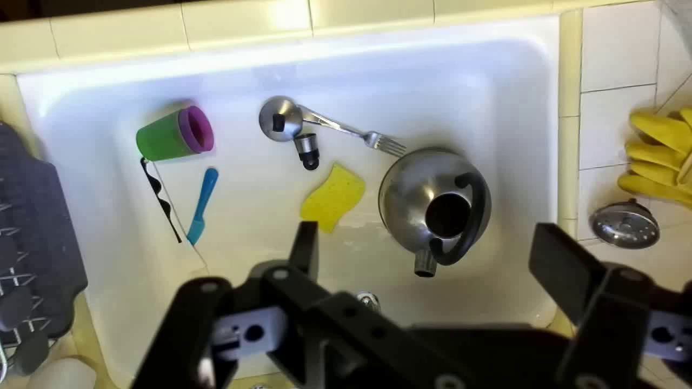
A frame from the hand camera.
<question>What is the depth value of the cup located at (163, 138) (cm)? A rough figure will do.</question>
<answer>46 cm</answer>
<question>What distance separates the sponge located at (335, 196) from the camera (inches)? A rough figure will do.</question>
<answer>21 in</answer>
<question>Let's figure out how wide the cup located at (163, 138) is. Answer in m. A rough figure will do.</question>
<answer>0.05 m</answer>
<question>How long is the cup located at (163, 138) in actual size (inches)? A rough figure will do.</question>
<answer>4 in</answer>
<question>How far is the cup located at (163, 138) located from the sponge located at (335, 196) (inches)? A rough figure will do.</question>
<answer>9 in</answer>
